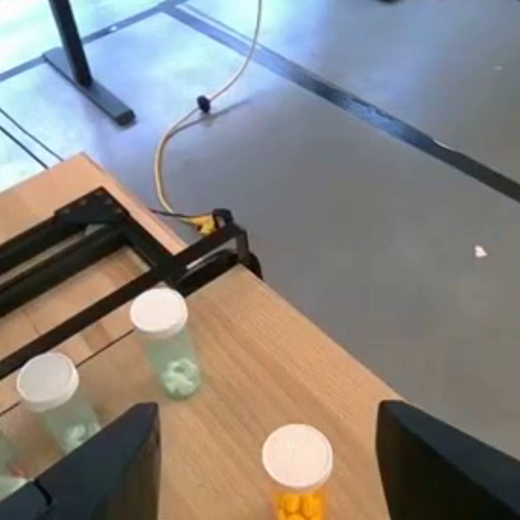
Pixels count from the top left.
Input: With x increasing to the right across the image, is the x-coordinate of the white cap near (297, 453) less than that of the bottle near (160, 305)?
Output: no
Input: If every pixel's x is replaced by the image width minus x, which side of the white cap near (297, 453) does the bottle near (160, 305) land on, left or right?
Output: right
Input: With a dark bar growing down from the image's top, would the white cap near (297, 453) stay uncovered longer than the bottle near (160, 305)?
Output: yes
